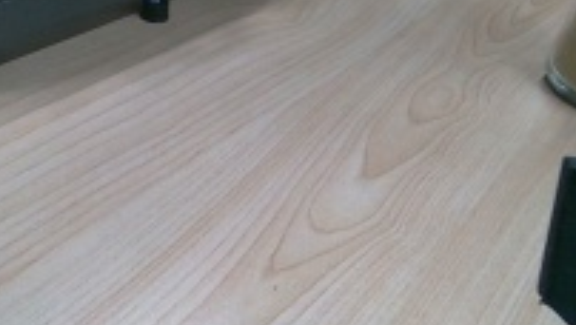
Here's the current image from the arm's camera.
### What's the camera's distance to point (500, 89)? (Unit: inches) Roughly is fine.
Approx. 14in

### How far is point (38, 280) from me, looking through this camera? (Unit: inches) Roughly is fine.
Approx. 7in

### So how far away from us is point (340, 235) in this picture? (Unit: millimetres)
Approx. 230mm

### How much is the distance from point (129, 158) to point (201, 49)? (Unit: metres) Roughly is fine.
Approx. 0.11m

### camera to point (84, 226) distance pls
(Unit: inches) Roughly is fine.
Approx. 8in

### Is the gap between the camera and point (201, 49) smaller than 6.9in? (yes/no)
No

